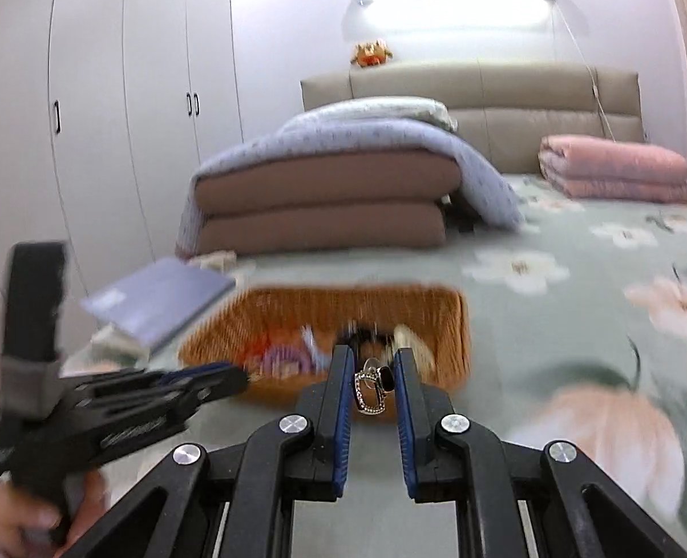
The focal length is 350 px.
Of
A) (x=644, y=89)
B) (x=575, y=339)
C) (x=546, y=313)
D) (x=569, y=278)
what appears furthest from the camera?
(x=644, y=89)

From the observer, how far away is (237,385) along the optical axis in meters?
0.211

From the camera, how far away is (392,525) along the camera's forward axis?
20.4 cm

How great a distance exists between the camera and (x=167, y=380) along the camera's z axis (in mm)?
197

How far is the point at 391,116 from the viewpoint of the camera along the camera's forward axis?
3.793 feet

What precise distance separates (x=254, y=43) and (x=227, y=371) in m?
2.304

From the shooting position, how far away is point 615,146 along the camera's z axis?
93.8cm

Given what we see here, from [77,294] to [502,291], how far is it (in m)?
1.363

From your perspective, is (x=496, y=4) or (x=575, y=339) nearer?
(x=575, y=339)

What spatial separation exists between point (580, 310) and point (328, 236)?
52.7cm

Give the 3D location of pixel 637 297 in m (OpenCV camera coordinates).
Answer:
(0.448, 0.033, 0.398)

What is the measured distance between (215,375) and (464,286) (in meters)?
0.438

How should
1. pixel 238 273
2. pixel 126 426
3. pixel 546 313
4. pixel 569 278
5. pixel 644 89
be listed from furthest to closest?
pixel 644 89 → pixel 238 273 → pixel 569 278 → pixel 546 313 → pixel 126 426

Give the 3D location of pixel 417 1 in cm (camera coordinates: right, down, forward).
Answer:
(37.9, -156.4, 148.6)

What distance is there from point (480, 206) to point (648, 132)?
1716 millimetres

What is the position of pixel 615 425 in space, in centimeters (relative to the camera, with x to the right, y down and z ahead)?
(24.0, 13.6, 22.4)

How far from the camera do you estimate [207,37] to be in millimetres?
1603

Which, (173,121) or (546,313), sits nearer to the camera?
(546,313)

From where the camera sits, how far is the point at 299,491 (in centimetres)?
6.8

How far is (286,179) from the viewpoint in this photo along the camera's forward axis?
0.752 m

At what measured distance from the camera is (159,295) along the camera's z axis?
562 millimetres

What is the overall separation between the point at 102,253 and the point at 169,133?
691mm
